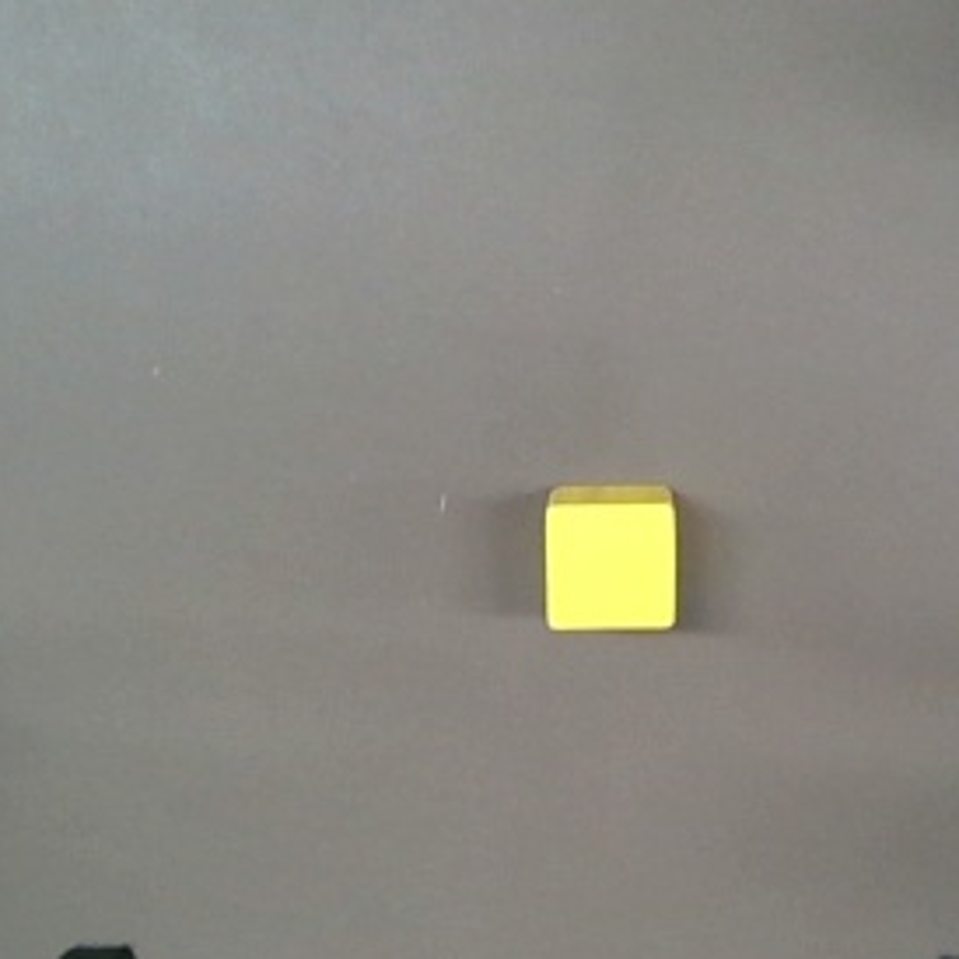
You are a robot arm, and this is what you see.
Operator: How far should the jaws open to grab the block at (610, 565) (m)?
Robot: That'd be about 0.05m.
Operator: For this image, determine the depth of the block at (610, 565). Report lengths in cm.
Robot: Somewhere near 52cm.
